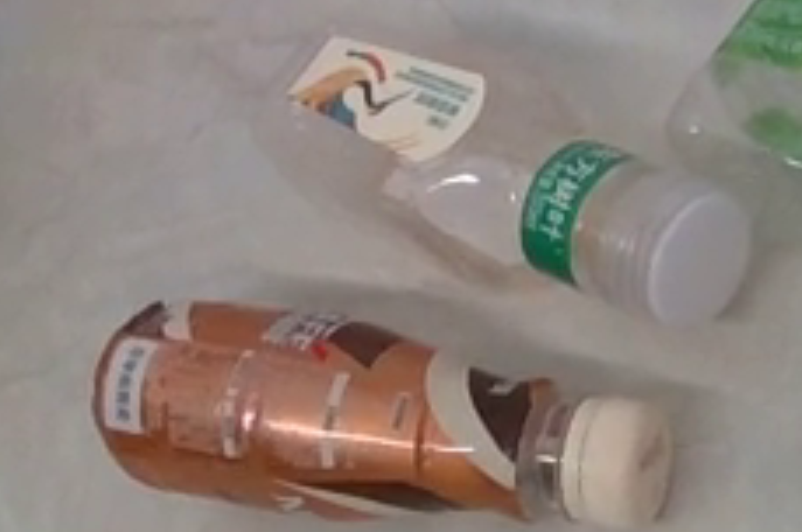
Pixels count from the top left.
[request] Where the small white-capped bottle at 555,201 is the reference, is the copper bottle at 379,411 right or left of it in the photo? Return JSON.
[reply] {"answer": "left"}
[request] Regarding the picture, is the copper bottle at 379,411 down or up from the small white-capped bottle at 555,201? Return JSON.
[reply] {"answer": "down"}
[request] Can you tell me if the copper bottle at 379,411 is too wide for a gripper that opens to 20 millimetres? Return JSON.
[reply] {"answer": true}
